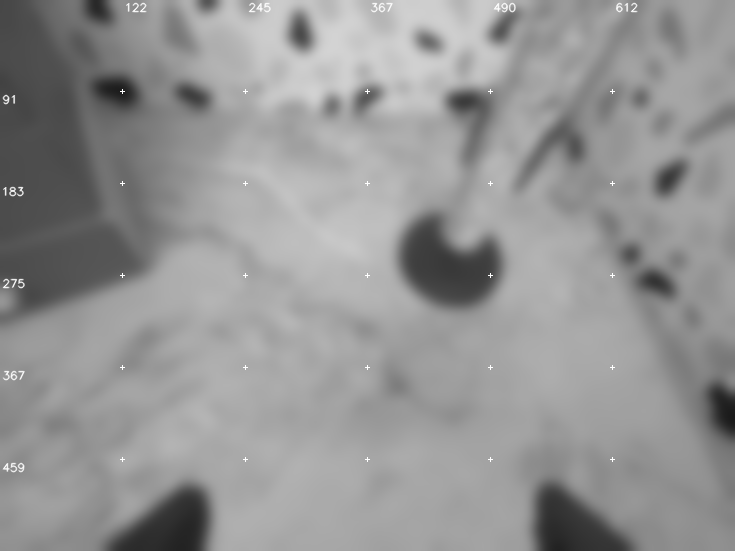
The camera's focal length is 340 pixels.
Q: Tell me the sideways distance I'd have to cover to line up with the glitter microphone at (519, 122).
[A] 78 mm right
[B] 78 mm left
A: A
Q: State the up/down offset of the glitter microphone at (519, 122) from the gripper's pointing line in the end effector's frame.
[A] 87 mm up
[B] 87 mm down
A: A
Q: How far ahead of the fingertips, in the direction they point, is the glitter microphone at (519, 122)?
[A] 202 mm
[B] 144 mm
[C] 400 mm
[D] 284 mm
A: B
